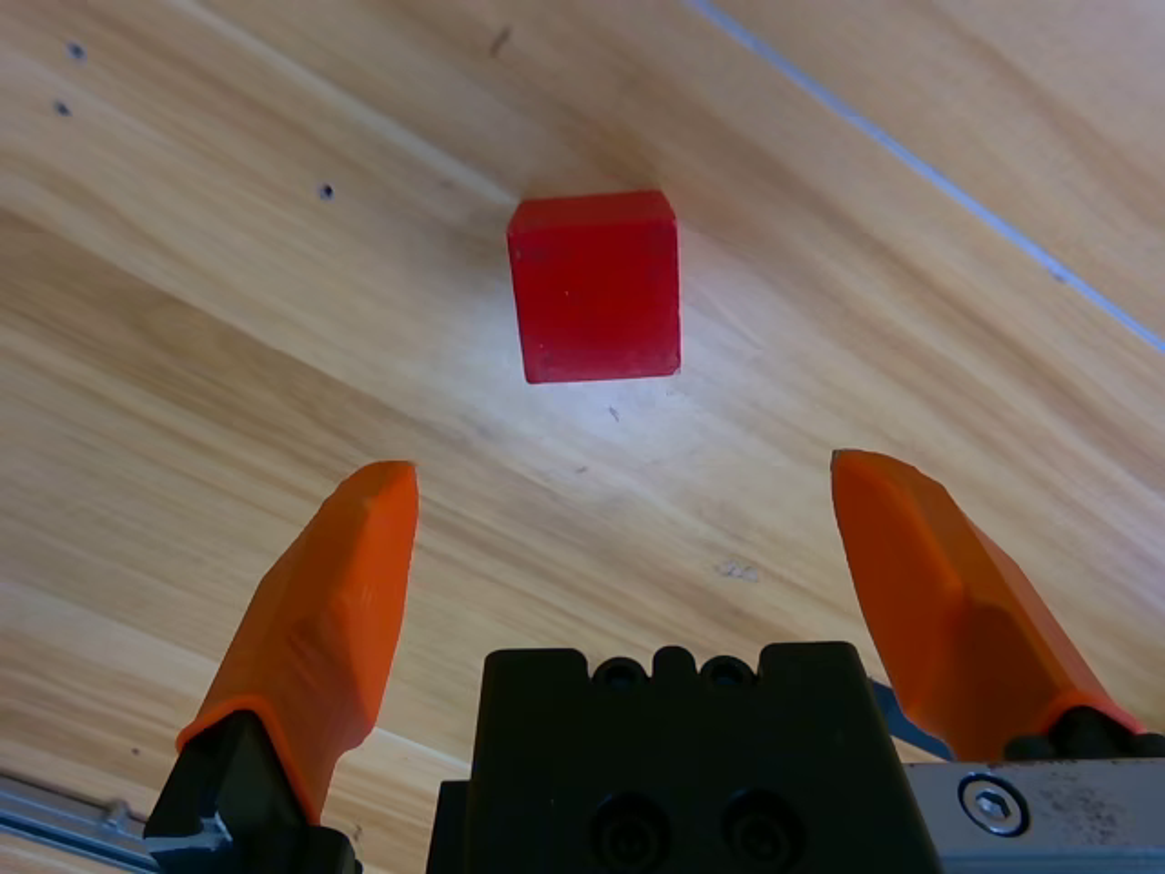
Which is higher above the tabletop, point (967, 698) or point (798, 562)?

point (967, 698)

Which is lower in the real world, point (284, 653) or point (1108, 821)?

point (284, 653)

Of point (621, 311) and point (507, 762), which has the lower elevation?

point (621, 311)

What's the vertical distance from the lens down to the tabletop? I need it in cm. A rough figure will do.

21

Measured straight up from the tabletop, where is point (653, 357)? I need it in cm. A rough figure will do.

4

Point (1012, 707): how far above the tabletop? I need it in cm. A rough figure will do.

15

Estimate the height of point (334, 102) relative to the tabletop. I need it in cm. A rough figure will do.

0

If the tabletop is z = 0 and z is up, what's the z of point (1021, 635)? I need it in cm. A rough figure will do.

14

